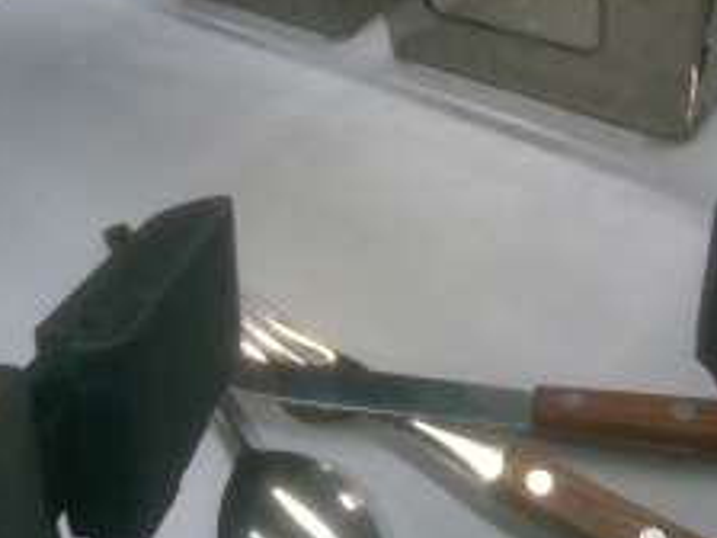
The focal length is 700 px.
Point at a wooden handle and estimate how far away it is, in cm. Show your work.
Pixel: (702, 424)
Edges: (656, 447), (663, 396)
Size in the image = √((663 - 656)² + (447 - 396)²) = 51 px
Real size ≈ 1.2 cm
Distance from the camera = focal length × real size / size in the image = 700 × 1.2 / 51 = 16.5 cm
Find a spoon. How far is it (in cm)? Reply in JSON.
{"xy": [296, 520], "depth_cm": 17.7}
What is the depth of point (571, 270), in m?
0.226
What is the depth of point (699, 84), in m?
0.244
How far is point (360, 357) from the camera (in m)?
0.215
